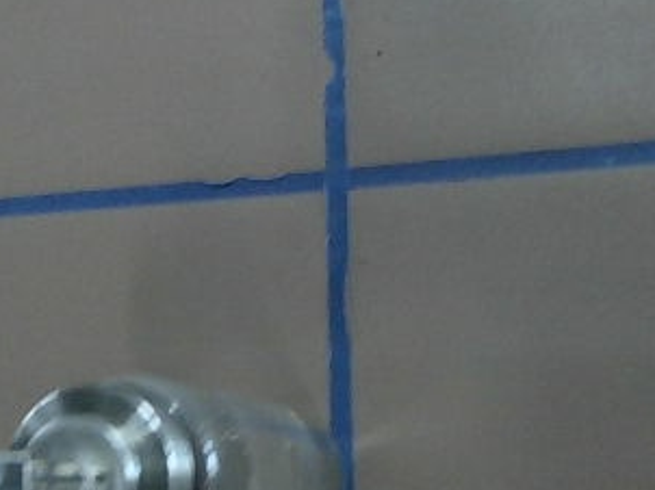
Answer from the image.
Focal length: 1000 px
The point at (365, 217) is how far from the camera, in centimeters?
43.7 centimeters, roughly.
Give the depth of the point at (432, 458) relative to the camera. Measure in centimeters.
Its depth is about 41.0 centimeters.
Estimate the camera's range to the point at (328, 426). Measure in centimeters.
Roughly 42.2 centimeters from the viewpoint.
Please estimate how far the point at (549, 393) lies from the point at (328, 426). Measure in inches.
That's roughly 3.6 inches.
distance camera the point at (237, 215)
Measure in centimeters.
Somewhere near 45.1 centimeters.
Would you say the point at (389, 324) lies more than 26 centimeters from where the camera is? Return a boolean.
true
